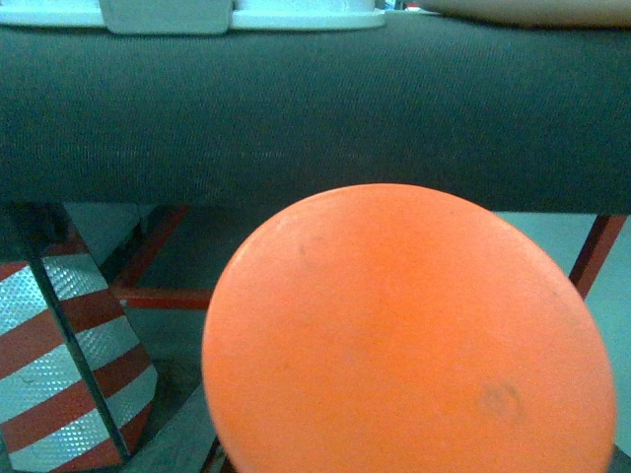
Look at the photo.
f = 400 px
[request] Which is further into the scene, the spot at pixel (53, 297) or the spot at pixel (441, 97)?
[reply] the spot at pixel (53, 297)
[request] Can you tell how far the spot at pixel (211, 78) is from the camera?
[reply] around 0.173 m
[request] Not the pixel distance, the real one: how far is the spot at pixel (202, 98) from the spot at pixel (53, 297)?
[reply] around 0.509 m
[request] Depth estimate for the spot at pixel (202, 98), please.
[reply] around 0.173 m
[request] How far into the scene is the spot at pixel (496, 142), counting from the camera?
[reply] around 0.173 m
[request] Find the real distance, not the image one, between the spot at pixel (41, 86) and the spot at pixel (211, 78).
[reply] around 0.073 m
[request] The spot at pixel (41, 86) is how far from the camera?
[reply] around 0.171 m
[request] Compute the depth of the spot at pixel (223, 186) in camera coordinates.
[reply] around 0.185 m
